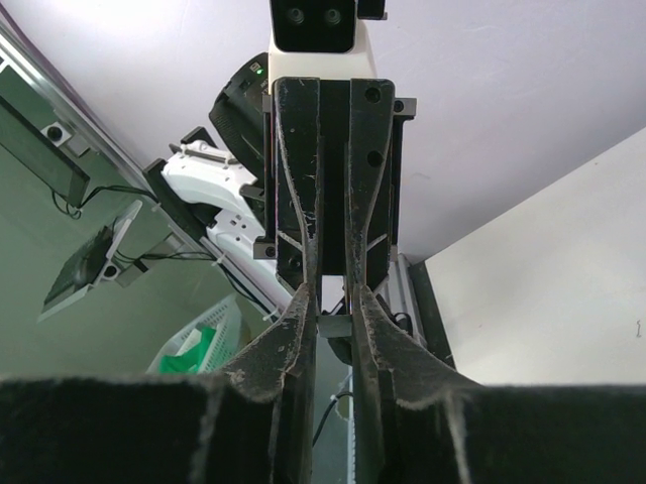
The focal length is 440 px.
The camera is separated from point x=439, y=371 by 7.6 centimetres.
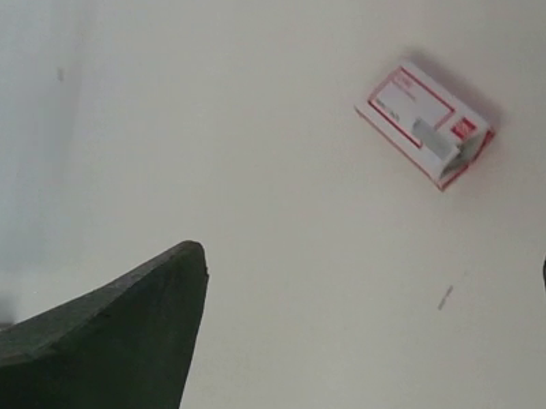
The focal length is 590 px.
The camera is separated from point x=260, y=331 by 33.9 centimetres.
